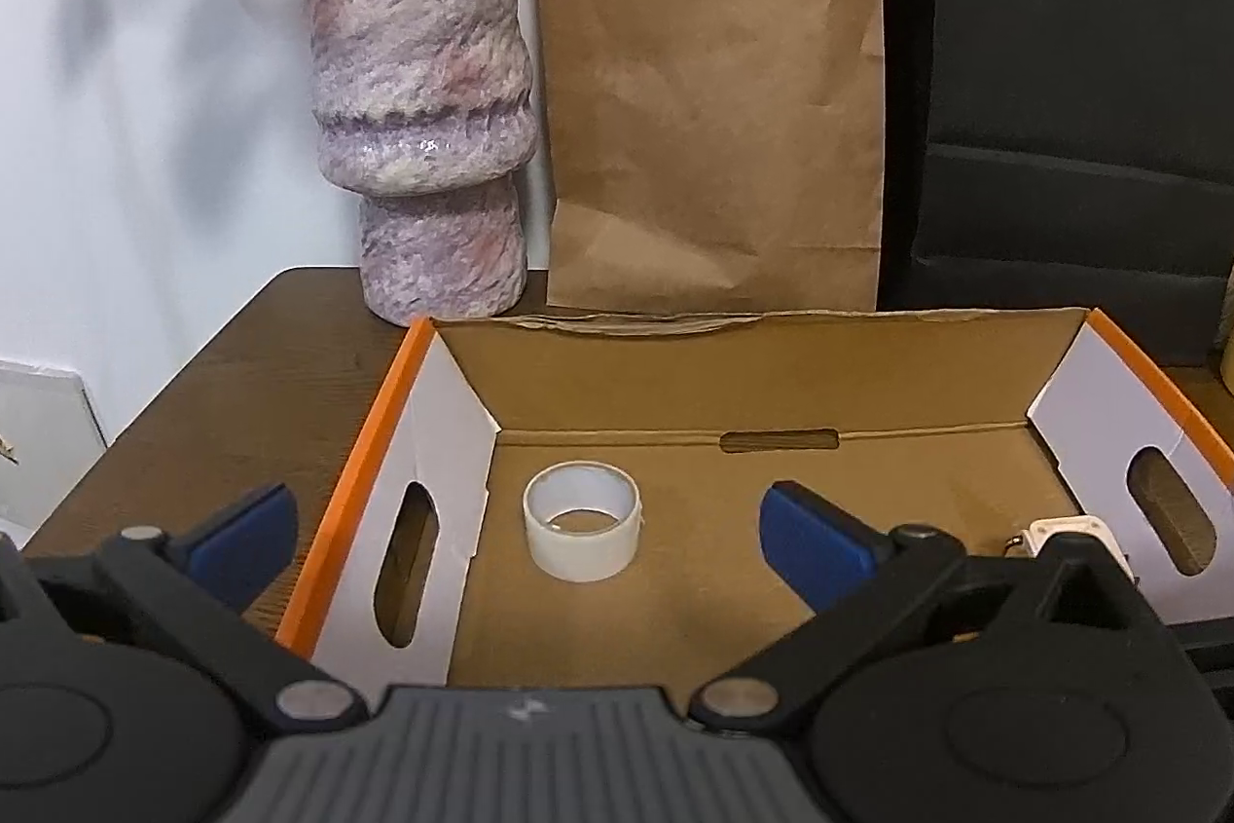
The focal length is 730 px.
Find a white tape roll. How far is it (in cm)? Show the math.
Position in the image: (582, 534)
Edge pixels: (525, 522), (642, 522)
Size in pixels = 642 - 525 = 117 px
Actual size: about 4.3 cm
Distance = focal length * actual size / size in pixels = 730 * 4.3 / 117 = 26.8 cm
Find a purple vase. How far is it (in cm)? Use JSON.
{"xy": [422, 137], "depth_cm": 37.0}
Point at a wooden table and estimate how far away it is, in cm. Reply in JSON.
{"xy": [223, 420], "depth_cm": 36.8}
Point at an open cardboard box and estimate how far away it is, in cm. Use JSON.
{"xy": [777, 361], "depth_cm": 30.6}
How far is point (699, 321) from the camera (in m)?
0.302
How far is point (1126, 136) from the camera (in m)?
0.293
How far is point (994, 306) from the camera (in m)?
0.351
